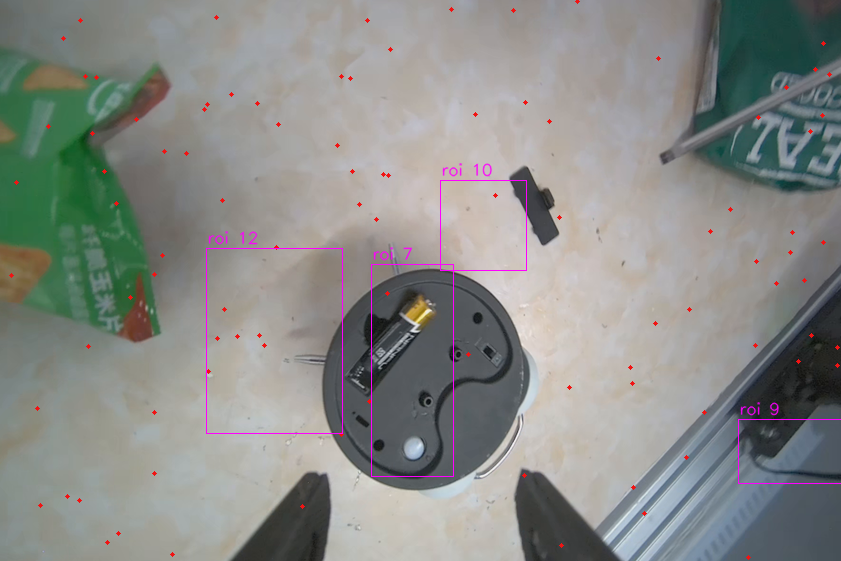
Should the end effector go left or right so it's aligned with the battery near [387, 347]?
left
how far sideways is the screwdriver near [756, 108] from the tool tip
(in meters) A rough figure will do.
right: 0.27 m
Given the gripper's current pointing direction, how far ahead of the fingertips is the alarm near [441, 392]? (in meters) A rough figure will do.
0.07 m
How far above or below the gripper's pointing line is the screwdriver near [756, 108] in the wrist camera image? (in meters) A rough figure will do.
up: 0.10 m
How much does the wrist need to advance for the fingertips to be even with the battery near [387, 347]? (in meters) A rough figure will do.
0.08 m
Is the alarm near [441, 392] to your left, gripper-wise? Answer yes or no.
no
